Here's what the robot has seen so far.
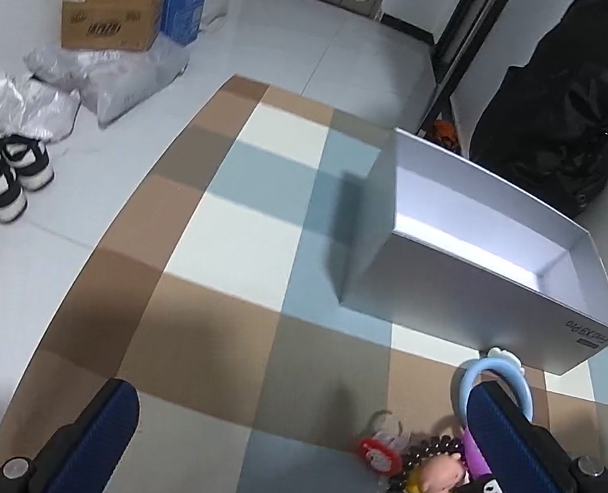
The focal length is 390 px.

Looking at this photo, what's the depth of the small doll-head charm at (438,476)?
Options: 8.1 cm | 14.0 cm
14.0 cm
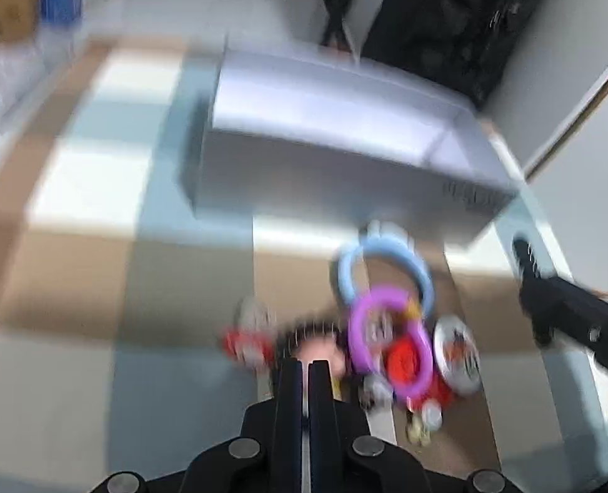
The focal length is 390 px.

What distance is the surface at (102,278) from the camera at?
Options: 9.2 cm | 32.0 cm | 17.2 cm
17.2 cm
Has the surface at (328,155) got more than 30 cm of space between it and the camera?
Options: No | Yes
No
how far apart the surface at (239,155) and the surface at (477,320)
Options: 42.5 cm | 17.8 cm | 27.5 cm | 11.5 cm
17.8 cm
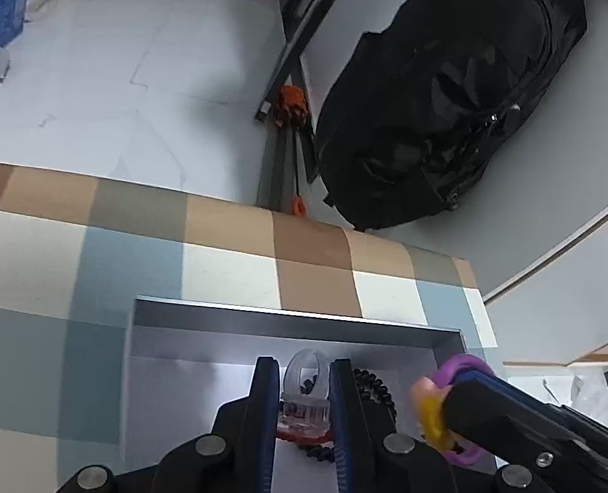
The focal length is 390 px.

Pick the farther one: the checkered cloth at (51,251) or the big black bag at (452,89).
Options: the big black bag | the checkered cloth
the big black bag
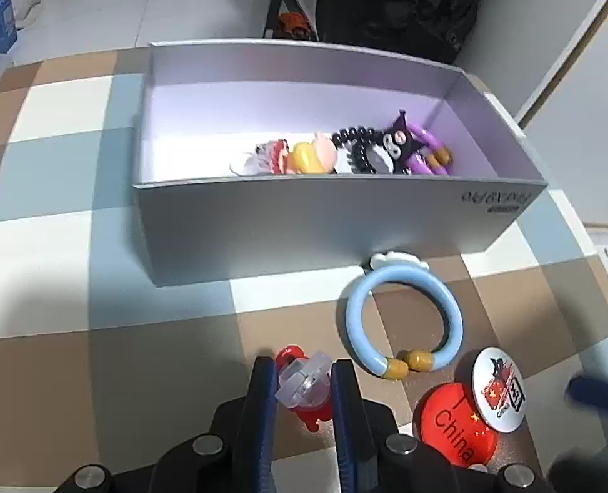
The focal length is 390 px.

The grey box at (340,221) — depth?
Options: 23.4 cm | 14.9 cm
14.9 cm
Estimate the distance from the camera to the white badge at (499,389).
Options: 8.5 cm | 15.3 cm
15.3 cm
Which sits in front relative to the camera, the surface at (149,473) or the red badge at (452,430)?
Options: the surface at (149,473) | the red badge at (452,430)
the surface at (149,473)
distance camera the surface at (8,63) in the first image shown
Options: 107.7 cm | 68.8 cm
68.8 cm
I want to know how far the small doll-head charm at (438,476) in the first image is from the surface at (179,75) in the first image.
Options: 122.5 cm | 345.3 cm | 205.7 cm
122.5 cm
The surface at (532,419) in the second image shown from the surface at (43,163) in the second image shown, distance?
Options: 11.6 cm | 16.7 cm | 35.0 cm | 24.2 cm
35.0 cm
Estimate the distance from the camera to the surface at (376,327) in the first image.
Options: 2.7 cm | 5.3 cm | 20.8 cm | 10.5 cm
20.8 cm
